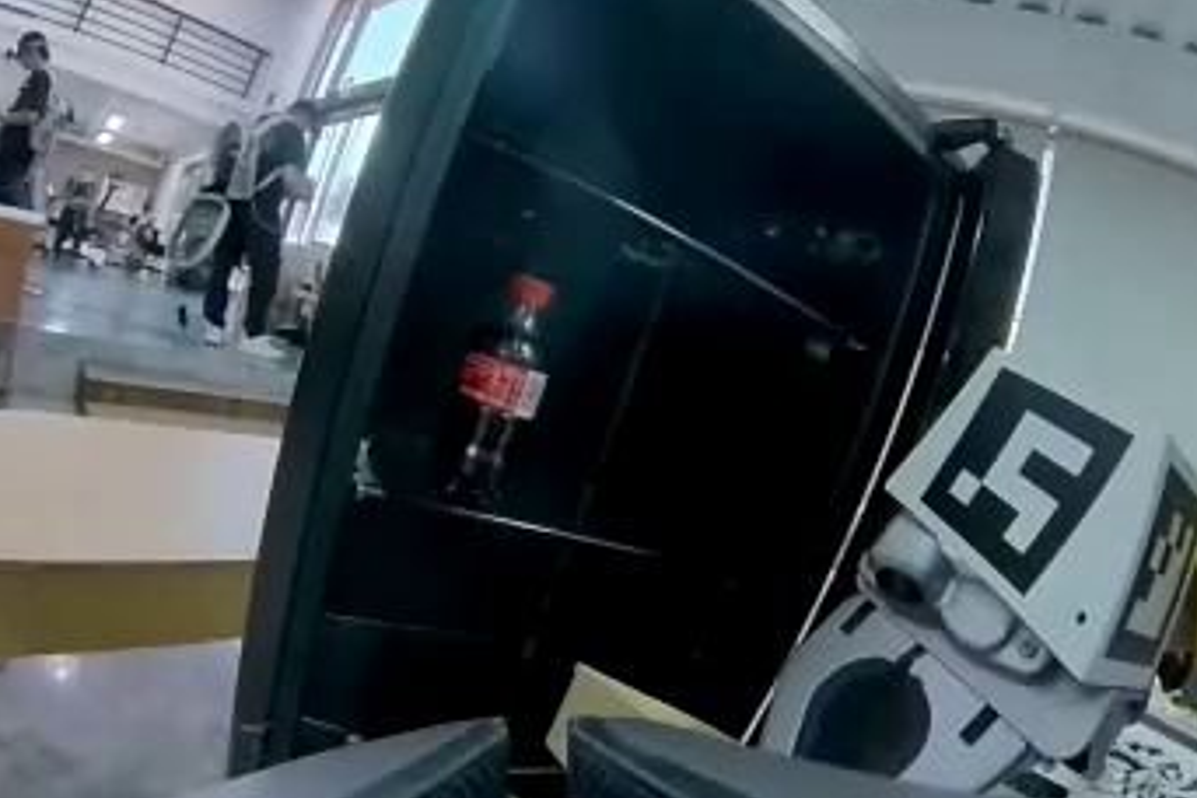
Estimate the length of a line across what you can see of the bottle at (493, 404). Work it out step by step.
True span ≈ 15.7 cm
Endpoints: (464, 501), (533, 277)
Apparent span = √((533 − 464)² + (501 − 277)²) = 234 px
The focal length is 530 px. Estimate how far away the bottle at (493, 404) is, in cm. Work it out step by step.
Distance from the camera = focal length × true span / apparent span = 530 × 15.7 / 234 = 35.6 cm
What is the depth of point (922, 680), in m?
0.152
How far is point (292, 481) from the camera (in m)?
0.222
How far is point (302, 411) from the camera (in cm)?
21.6
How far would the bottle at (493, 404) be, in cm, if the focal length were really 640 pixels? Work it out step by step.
Distance from the camera = focal length × true span / apparent span = 640 × 15.7 / 234 = 42.9 cm
